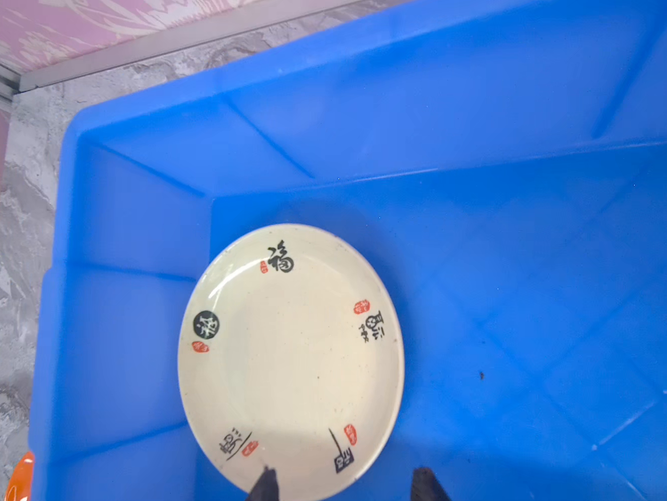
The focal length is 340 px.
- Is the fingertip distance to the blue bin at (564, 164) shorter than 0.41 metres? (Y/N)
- Y
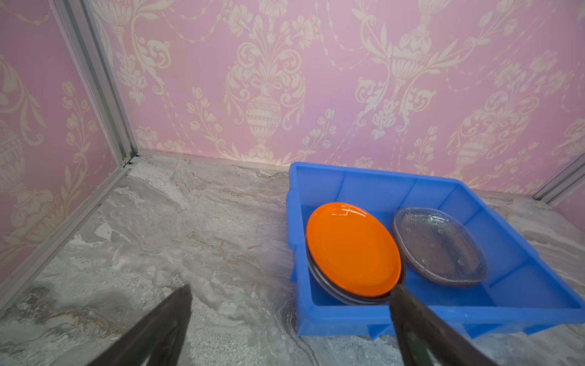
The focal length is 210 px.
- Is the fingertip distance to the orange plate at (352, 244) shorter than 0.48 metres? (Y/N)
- Y
